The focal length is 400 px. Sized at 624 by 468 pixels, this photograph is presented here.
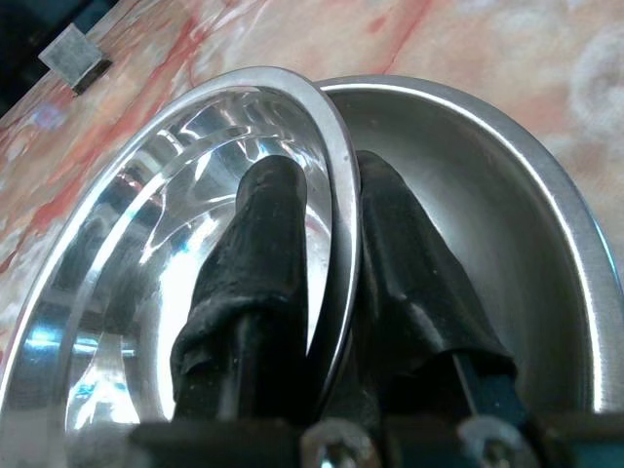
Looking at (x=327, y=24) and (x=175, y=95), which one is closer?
(x=327, y=24)

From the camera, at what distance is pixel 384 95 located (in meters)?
0.143

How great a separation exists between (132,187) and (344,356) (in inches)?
5.29

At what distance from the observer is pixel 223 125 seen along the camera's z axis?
14.5 cm

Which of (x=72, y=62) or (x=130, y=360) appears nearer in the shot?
(x=130, y=360)

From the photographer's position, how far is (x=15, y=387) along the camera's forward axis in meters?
0.142

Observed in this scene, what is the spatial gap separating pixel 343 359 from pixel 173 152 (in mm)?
124

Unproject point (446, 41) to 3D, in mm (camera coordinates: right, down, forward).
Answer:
(65, -90, 186)

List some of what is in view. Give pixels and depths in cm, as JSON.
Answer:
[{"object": "plate", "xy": [507, 196], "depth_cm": 10.4}]

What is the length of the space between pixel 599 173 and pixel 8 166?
2.170 ft

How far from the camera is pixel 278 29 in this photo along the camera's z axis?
0.972ft

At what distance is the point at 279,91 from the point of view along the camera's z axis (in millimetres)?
112

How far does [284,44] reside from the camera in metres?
0.276

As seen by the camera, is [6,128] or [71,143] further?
[6,128]

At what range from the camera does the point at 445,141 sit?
0.133 metres

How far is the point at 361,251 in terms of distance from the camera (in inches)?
2.68

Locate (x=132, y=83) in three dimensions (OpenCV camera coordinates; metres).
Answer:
(-0.193, -0.158, 0.423)
